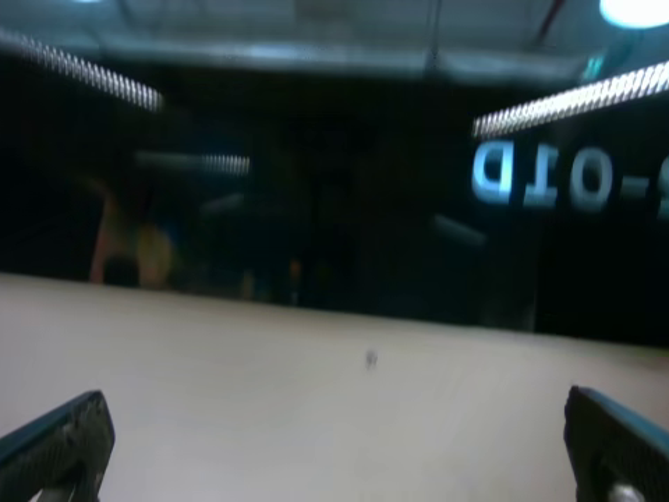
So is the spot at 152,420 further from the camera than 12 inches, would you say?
Yes
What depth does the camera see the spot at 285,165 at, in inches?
About 27.4 inches
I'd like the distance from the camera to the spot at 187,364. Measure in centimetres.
About 65.1 centimetres
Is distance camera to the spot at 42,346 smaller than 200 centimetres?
Yes
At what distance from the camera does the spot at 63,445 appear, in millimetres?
About 78 millimetres
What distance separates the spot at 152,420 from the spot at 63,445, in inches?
About 25.0 inches
